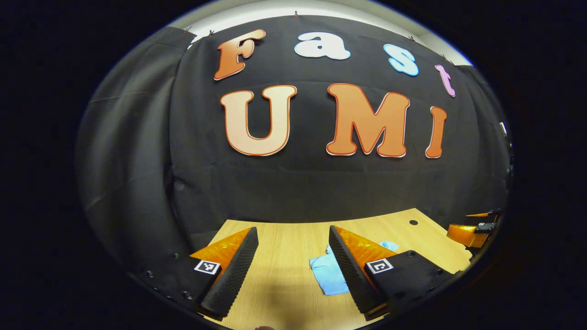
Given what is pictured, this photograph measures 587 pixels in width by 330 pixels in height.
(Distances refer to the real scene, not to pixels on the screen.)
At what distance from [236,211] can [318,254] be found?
0.421 meters

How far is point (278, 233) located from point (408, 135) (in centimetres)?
71.4

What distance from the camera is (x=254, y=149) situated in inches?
20.95

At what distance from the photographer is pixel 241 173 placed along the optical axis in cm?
56.9

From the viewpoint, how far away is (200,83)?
463 mm

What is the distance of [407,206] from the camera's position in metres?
0.547

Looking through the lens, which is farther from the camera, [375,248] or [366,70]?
[366,70]

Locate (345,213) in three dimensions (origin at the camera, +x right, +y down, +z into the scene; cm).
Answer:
(22.1, 22.3, 59.4)

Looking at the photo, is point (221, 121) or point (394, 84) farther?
point (221, 121)

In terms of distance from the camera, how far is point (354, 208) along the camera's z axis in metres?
0.578

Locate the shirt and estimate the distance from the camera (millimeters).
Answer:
(328, 272), 346 millimeters

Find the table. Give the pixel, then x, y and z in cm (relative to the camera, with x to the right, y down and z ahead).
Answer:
[284,238], at (-4.5, 33.2, 55.1)

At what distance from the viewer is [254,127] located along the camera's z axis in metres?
0.513

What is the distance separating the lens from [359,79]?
390 millimetres

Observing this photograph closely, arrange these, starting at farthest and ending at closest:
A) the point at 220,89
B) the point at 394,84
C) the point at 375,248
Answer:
the point at 220,89 > the point at 394,84 > the point at 375,248

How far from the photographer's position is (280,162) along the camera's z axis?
21.28 inches

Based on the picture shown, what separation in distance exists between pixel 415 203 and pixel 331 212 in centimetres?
45.5

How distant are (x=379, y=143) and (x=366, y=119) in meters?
0.111

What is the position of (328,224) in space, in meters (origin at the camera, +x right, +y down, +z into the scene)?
(0.150, 0.292, 0.618)
